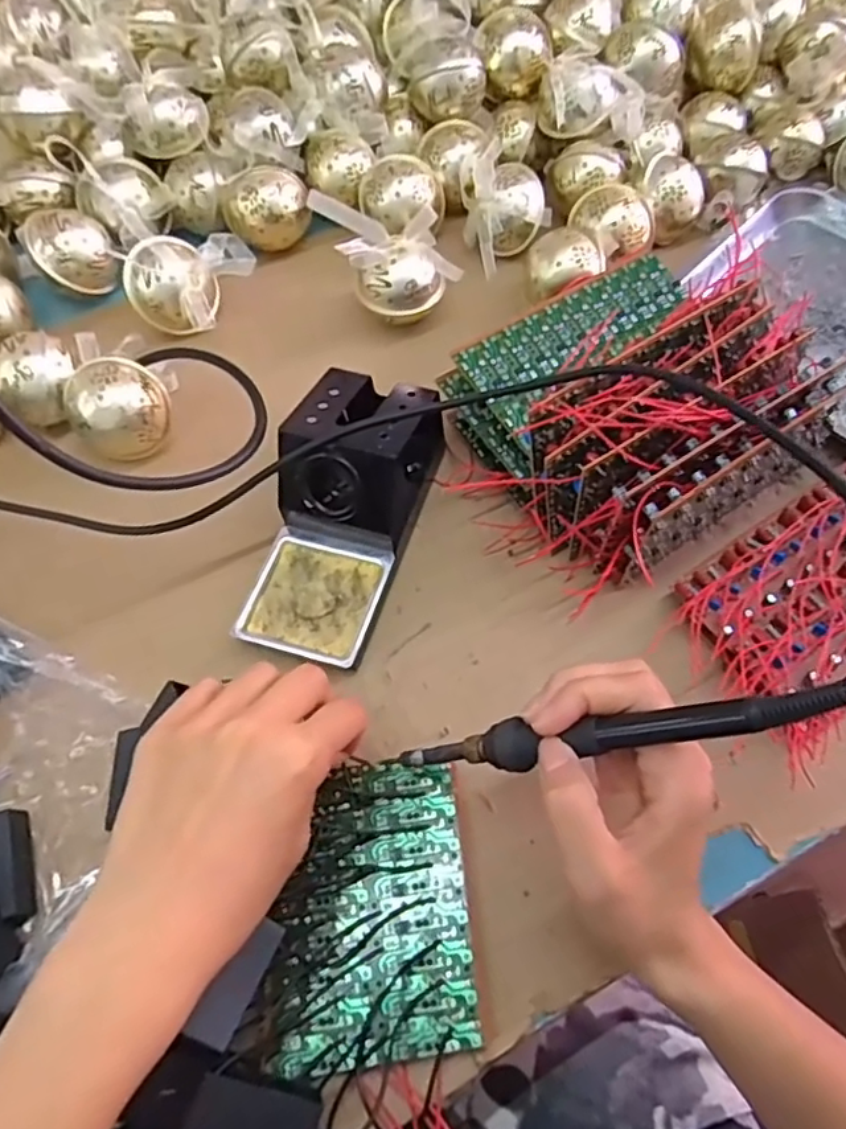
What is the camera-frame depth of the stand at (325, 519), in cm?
41.0
